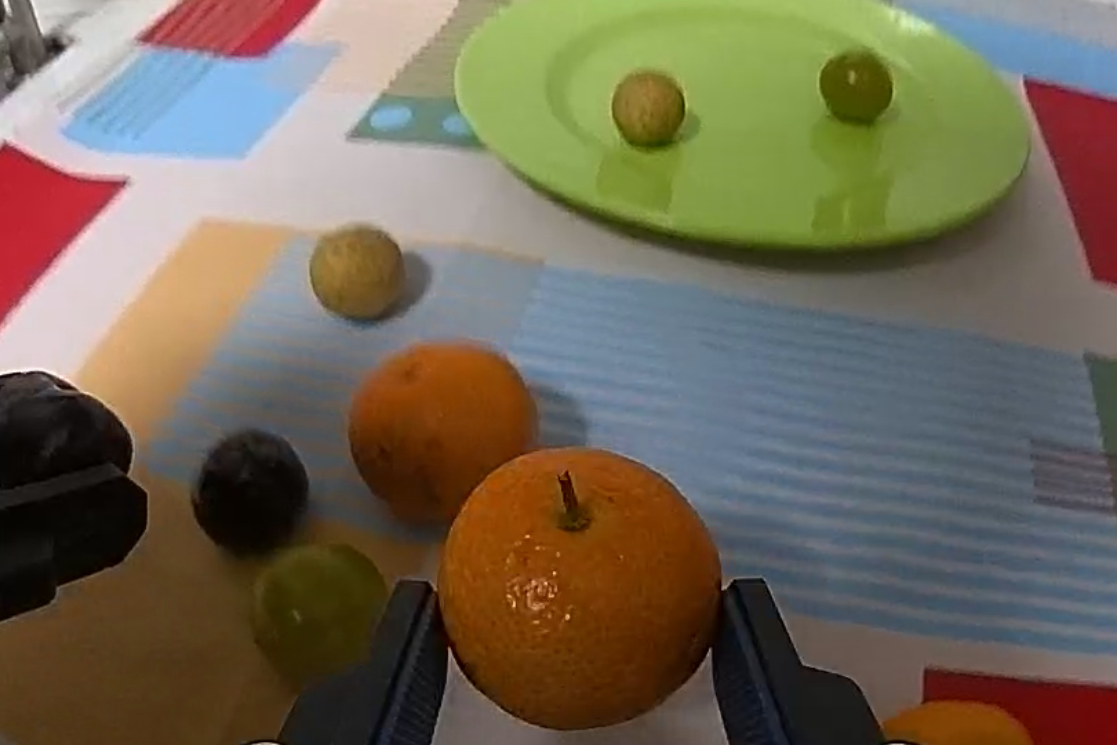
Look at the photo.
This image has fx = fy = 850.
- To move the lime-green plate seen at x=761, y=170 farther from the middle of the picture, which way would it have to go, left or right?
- Right.
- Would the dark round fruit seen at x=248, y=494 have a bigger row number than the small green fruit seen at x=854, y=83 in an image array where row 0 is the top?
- Yes.
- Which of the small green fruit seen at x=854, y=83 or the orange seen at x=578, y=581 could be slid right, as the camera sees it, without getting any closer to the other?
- The small green fruit.
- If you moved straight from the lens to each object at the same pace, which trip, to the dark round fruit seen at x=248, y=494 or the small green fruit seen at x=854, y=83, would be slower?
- The small green fruit.
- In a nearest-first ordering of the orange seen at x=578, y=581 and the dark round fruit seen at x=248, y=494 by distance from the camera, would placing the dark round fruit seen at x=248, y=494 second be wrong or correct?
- Correct.
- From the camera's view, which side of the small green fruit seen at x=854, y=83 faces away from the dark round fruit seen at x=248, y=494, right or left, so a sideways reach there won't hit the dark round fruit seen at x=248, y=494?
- Right.
